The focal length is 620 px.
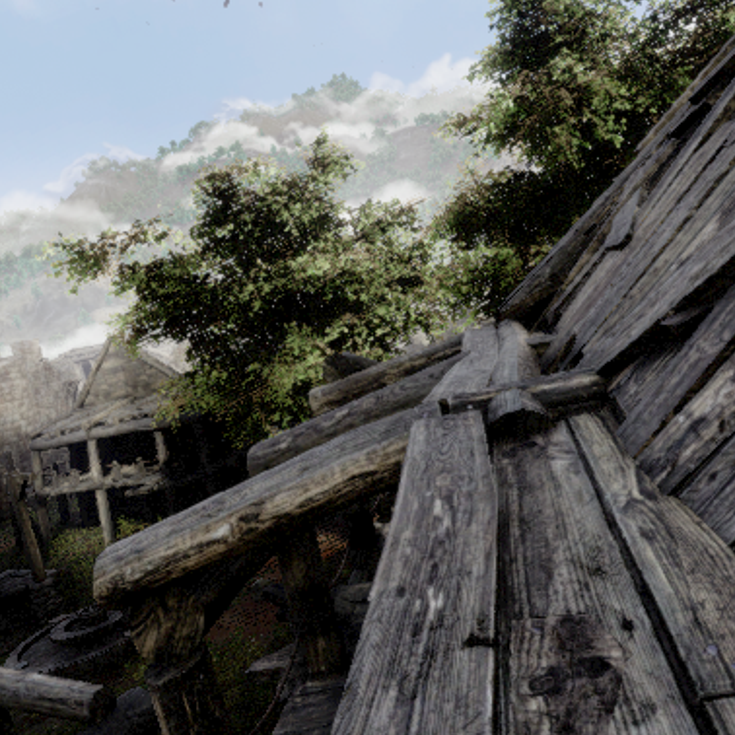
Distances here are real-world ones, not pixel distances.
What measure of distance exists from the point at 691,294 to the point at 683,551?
4.79 feet

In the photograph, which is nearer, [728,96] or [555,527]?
[555,527]

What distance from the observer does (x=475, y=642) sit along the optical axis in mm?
1468

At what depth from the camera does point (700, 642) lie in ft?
4.43

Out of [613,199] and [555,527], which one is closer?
[555,527]

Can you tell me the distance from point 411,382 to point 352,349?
898cm

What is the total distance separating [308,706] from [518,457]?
4.84m

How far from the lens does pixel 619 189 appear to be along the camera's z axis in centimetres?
723

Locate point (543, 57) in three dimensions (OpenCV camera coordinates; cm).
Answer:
(374, -655, 1265)

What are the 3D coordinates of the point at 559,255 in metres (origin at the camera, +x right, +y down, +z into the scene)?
(2.40, -1.40, 7.52)

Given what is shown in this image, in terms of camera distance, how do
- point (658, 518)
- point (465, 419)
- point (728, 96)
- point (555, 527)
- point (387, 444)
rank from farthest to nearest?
point (728, 96)
point (387, 444)
point (465, 419)
point (555, 527)
point (658, 518)

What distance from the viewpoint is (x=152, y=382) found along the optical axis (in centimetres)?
2950

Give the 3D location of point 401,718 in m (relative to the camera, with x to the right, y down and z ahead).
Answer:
(0.08, 0.73, 1.32)

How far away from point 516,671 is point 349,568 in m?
16.1

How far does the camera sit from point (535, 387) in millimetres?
3500

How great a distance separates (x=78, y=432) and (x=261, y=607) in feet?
53.9

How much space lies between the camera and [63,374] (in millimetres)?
46344

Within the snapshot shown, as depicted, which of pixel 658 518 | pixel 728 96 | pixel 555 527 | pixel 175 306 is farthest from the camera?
pixel 175 306

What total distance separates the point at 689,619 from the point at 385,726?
2.45 ft

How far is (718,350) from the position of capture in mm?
2300

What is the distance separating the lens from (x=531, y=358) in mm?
4783

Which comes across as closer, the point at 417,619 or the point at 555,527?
the point at 417,619

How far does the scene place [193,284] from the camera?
15.1m
